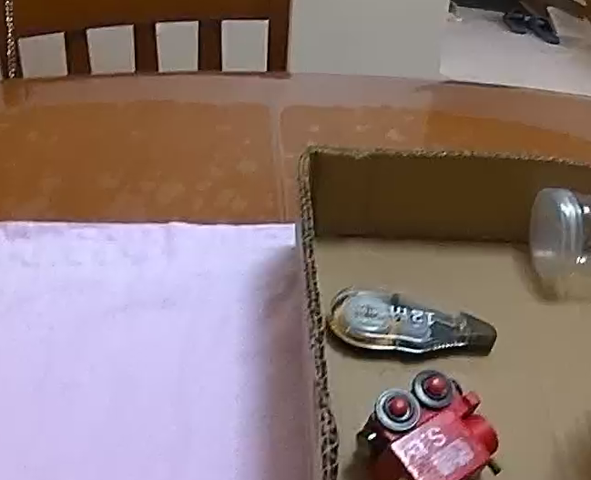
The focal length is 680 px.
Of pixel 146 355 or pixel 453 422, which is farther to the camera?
pixel 146 355

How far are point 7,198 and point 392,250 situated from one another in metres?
0.267

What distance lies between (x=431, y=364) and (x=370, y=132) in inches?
10.55

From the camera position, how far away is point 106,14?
0.790 m

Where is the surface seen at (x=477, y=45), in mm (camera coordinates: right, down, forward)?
(846, -912, 2983)

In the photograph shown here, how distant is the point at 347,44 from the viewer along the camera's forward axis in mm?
2171

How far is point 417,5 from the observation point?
6.875 ft

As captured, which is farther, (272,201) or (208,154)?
(208,154)

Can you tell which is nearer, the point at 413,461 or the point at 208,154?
the point at 413,461

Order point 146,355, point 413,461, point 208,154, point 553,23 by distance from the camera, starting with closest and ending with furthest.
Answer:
point 413,461 < point 146,355 < point 208,154 < point 553,23

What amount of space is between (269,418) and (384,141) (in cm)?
29.6

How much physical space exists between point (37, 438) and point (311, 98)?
15.67 inches

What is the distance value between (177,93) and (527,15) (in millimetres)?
3363

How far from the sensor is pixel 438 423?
0.870 feet

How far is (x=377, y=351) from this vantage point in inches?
13.22

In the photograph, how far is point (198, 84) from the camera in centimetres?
61.3

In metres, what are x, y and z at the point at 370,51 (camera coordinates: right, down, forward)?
(0.253, -0.627, 2.189)

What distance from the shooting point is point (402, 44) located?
7.150ft

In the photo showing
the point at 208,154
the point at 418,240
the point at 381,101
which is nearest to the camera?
the point at 418,240

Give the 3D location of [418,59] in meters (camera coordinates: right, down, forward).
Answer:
(0.418, -0.612, 2.217)

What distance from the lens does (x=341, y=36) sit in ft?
7.065

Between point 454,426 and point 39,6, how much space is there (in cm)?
71.9

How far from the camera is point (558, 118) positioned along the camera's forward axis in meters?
0.619
